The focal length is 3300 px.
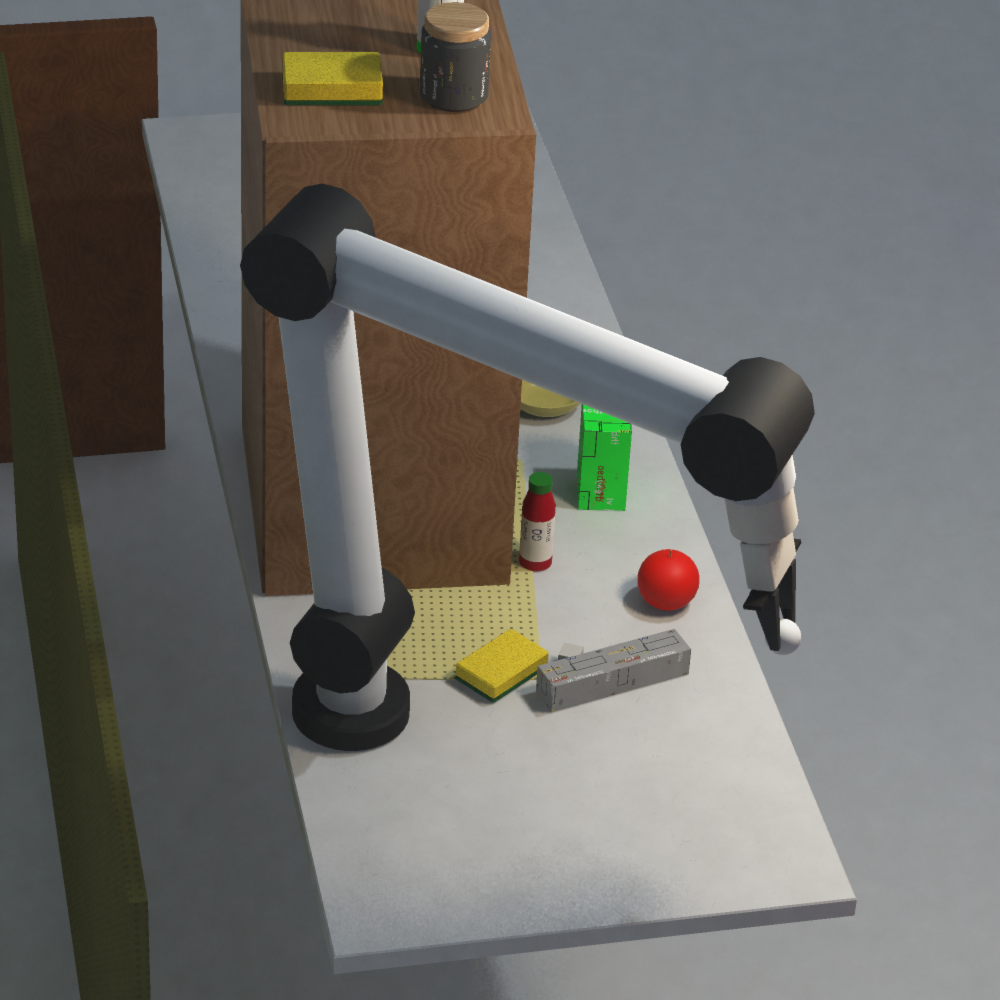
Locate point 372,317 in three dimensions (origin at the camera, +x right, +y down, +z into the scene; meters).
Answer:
(-0.138, -0.198, 3.581)

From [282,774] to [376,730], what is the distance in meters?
1.263

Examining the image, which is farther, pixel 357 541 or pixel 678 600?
pixel 678 600

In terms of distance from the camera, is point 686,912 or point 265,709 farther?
point 265,709

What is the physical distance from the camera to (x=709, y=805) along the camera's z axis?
386.9 centimetres

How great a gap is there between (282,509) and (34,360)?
0.587 metres

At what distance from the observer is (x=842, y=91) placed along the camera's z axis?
695.0 centimetres

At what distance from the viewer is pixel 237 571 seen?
5.548m

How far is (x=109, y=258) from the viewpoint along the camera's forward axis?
5554mm

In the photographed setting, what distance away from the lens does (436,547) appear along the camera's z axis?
4.135 m

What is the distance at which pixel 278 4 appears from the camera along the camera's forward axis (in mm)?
4019

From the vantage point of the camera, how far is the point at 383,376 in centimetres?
396.8

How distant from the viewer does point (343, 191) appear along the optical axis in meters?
3.616

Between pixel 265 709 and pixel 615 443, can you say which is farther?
pixel 265 709

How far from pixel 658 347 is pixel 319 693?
232.9 cm

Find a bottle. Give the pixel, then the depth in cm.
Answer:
(537, 524), 416.5 cm

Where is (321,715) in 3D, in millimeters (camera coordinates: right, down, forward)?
(-212, 255, 3914)

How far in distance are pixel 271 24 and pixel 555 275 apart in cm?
90.6
